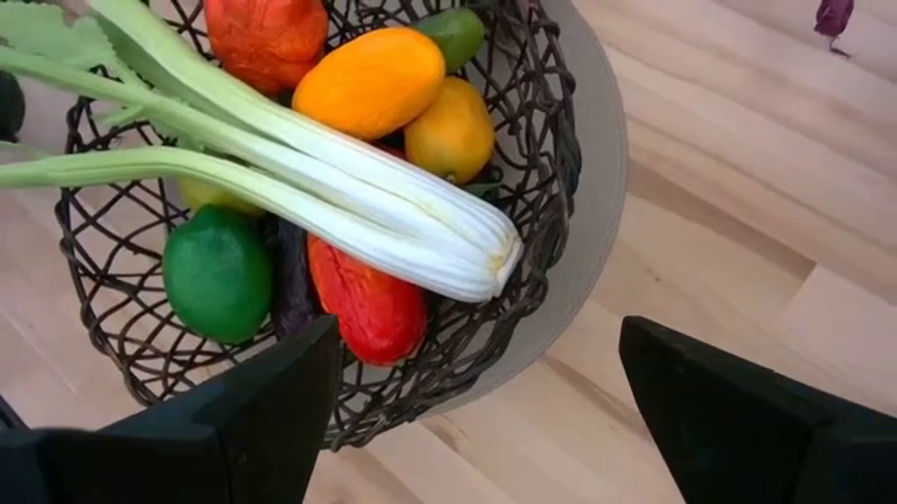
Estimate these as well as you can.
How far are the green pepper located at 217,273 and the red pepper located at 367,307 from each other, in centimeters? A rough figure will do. 10 cm
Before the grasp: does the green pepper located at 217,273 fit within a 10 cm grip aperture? yes
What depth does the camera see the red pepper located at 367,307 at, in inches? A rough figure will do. 10 in
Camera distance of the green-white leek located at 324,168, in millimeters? 245 mm
